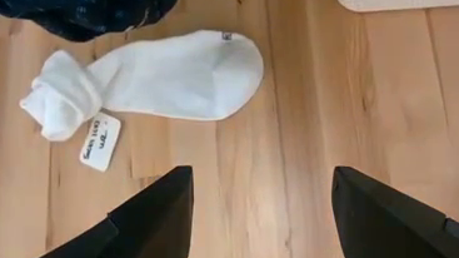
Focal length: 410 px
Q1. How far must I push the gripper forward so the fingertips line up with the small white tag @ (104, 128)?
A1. 25.6 cm

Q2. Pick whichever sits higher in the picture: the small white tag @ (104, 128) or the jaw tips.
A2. The small white tag @ (104, 128)

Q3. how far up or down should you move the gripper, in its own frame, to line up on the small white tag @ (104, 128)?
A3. Down by 8.6 cm

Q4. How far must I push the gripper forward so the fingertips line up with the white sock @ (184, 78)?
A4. 25.4 cm

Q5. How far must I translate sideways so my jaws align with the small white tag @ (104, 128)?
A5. Left by 12.7 cm

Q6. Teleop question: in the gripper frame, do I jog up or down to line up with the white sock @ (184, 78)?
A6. Down

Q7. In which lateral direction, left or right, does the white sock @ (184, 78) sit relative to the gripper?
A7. Left

